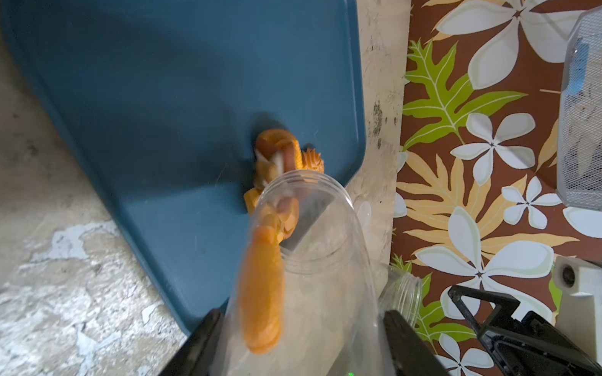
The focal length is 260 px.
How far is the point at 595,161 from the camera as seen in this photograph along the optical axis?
17.53 inches

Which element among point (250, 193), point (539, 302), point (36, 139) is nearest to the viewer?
point (36, 139)

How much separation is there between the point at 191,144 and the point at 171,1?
0.08 metres

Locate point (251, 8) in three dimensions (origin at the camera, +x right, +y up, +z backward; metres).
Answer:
(-0.037, 0.125, -0.187)

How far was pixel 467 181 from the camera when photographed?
0.57m

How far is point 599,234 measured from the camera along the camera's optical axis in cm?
46.2

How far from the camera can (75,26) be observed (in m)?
0.11

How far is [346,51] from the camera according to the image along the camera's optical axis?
1.022 ft

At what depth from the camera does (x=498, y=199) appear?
543mm

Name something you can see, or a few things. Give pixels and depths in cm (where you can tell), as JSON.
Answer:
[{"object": "blue tray", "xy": [137, 73], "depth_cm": 13.5}, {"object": "clear plastic jar", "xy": [320, 255]}]

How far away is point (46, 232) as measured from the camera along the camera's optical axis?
0.388ft

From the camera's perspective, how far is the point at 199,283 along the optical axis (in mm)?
186

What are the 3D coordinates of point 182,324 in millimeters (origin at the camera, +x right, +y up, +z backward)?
(-77, -83, -171)

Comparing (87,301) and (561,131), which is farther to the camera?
(561,131)

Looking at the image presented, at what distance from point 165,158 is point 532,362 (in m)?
0.35

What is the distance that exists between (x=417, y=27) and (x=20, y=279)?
72.1 cm

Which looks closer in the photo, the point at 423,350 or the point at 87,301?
the point at 423,350

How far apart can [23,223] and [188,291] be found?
9.6 centimetres
